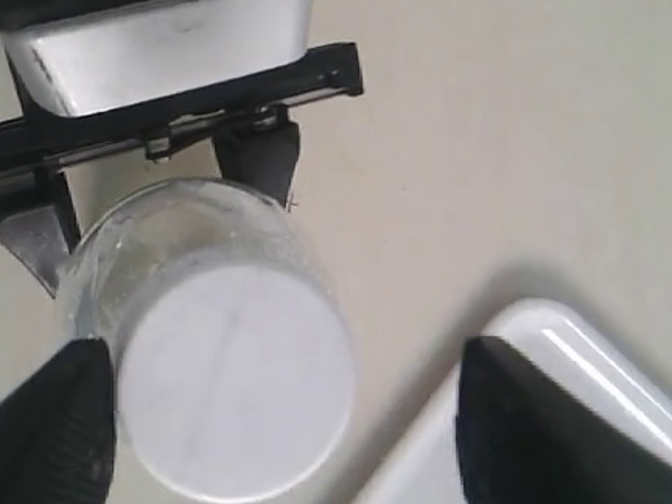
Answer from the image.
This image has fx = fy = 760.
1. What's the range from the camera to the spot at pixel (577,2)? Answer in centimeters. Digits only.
40
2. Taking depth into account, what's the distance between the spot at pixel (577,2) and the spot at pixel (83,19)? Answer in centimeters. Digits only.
30
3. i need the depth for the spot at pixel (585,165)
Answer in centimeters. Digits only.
40
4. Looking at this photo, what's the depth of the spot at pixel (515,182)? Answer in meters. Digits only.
0.39
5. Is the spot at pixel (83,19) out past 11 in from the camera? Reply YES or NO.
NO.
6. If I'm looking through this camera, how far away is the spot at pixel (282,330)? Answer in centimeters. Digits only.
12
